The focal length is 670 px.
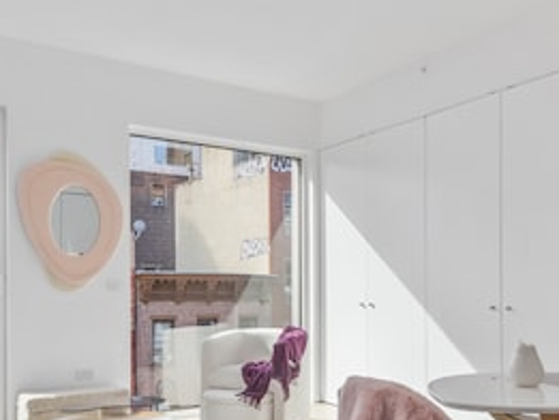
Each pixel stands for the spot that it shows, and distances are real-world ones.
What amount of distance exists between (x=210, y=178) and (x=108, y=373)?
1.74 m

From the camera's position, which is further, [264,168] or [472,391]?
[264,168]

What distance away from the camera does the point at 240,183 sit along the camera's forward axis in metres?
5.75

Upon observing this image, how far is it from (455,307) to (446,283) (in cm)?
18

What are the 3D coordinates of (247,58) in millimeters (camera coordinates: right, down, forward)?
(-208, -1054, 4965)

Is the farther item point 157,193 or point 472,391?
point 157,193

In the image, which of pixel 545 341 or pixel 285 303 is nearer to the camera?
pixel 545 341

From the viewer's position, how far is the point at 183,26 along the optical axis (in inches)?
174

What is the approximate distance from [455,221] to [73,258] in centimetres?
262

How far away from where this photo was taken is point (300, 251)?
5.90 metres

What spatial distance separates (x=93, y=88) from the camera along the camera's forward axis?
197 inches

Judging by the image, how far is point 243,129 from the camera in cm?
559

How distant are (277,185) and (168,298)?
1398mm

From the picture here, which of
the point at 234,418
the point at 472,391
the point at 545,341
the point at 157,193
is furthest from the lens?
the point at 157,193

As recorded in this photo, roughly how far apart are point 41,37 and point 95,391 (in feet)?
7.69

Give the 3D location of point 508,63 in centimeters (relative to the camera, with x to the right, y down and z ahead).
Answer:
(142, -89, 414)

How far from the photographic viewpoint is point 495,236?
4105 millimetres

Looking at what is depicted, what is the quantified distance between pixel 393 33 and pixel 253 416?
2658mm

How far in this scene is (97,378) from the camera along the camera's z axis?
4783 millimetres

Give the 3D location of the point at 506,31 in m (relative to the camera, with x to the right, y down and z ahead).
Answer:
(1.42, -1.09, 4.18)

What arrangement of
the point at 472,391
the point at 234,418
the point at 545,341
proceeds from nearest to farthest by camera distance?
the point at 472,391 → the point at 545,341 → the point at 234,418

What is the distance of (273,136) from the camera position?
5737mm

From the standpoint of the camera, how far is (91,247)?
4858 mm
